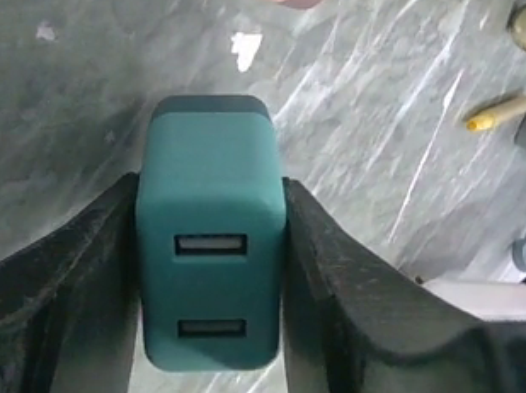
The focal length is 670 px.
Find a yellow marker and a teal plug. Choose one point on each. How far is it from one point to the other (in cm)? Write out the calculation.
Yellow marker: pixel (520, 106), depth ≈ 40.8 cm
Teal plug: pixel (210, 201), depth ≈ 11.5 cm
Gap in the image plane ≈ 17.8 cm
Depth gap = 40.8 − 11.5 = 29.3 cm
Straight-line distance = √(gap in the image plane² + depth gap²) = √(17.8² + 29.3²) = 34.3 cm
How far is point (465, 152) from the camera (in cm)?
38.8
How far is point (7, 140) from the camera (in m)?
0.126
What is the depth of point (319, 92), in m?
0.215
